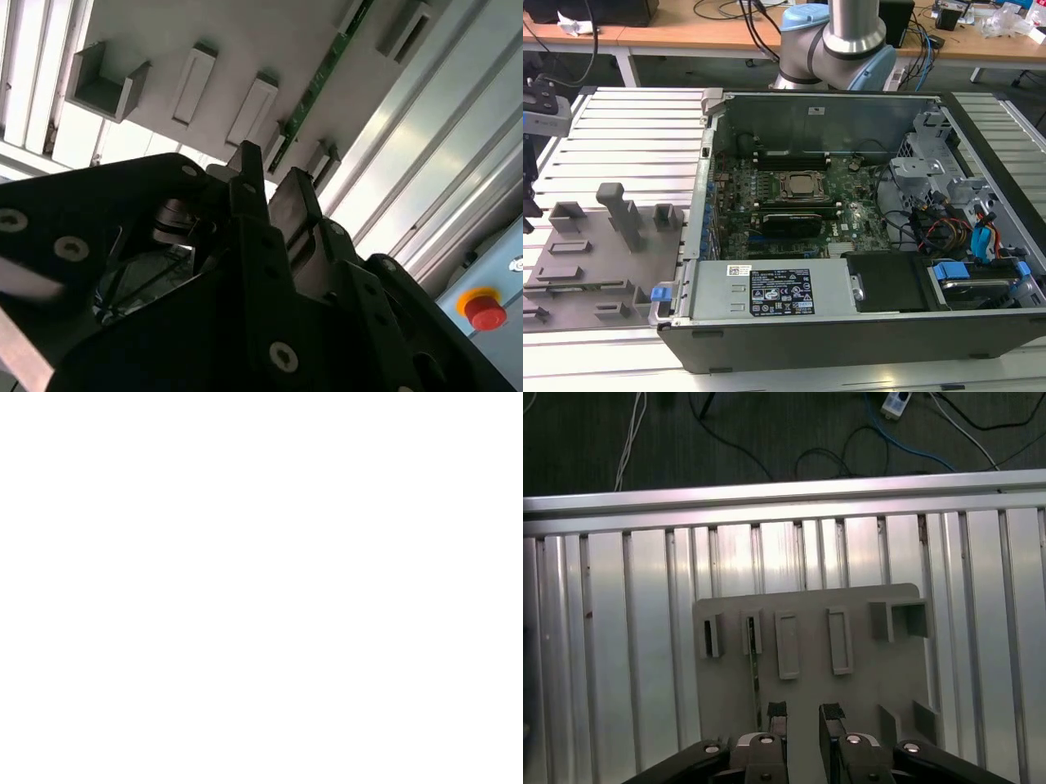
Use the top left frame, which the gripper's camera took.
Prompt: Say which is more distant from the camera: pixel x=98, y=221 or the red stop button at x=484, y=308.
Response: The red stop button at x=484, y=308

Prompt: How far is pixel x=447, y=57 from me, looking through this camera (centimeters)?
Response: 26 cm

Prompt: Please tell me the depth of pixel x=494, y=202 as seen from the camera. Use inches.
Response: 13 in

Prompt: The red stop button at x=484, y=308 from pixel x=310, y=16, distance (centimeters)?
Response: 27 cm

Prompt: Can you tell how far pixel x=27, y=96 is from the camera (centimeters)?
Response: 28 cm

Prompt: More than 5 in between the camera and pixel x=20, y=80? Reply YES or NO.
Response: YES

